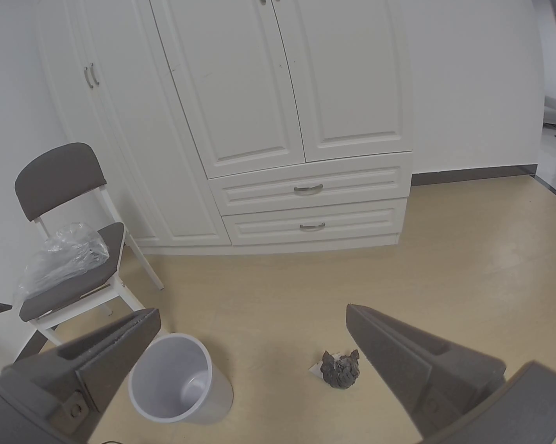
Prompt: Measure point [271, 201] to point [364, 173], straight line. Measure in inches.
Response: 14.7

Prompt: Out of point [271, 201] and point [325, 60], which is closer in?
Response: point [325, 60]

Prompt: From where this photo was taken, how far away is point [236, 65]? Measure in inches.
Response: 20.8

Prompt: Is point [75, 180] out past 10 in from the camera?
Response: yes

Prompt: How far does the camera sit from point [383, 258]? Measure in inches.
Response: 33.7

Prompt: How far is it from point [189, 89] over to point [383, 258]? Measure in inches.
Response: 40.5

